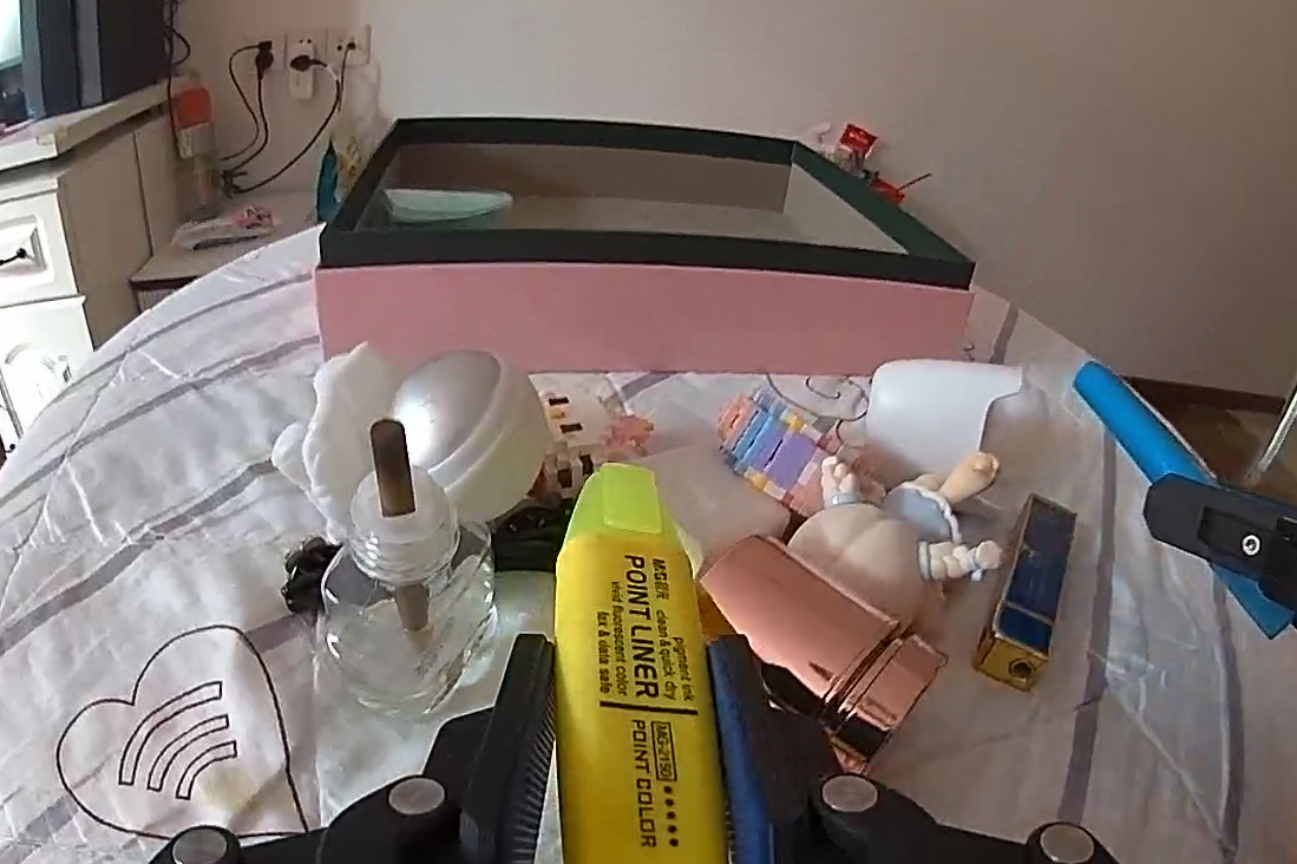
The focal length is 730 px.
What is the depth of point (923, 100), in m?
1.398
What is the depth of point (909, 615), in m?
0.175
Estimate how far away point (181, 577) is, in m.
0.177
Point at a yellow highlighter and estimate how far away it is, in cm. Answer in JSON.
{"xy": [637, 739], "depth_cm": 9.6}
